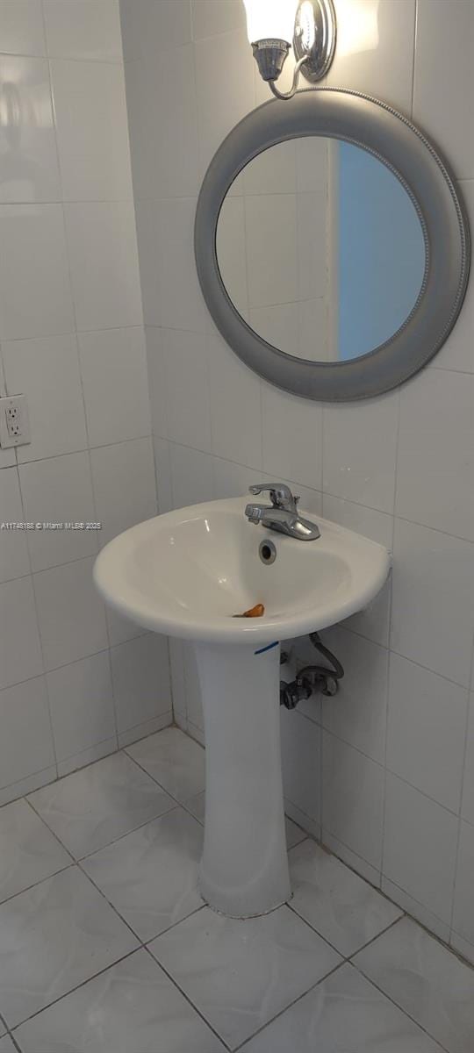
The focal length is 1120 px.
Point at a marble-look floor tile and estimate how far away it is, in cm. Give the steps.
Position in the image: (100, 804)
Edge pixels: (42, 818), (159, 789)
Size in pixels = sqrt((159 - 42)**2 + (818 - 789)**2) = 121 px
True size ~ 31.1 cm
Distance from the camera = focal length * true size / size in pixels = 1120 * 31.1 / 121 = 287.9 cm
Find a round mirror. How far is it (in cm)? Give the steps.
Position in the image: (332, 246)
Edge pixels: (302, 91), (362, 397)
Size in pixels = sqrt((362 - 302)**2 + (397 - 91)**2) = 312 px
True size ~ 60.6 cm
Distance from the camera = focal length * true size / size in pixels = 1120 * 60.6 / 312 = 217.5 cm
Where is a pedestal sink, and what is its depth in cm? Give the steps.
Position in the image: (239, 662)
Edge pixels: (230, 500), (252, 914)
Size in pixels = sqrt((252 - 230)**2 + (914 - 500)**2) = 415 px
True size ~ 87.9 cm
Distance from the camera = focal length * true size / size in pixels = 1120 * 87.9 / 415 = 237.2 cm
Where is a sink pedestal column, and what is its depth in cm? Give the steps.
Position in the image: (242, 781)
Edge pixels: (238, 647), (247, 916)
Size in pixels = sqrt((247 - 238)**2 + (916 - 647)**2) = 269 px
True size ~ 58.2 cm
Distance from the camera = focal length * true size / size in pixels = 1120 * 58.2 / 269 = 242.3 cm
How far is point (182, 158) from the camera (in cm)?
250.3
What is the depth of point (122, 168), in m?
2.660
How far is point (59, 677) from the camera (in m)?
2.925
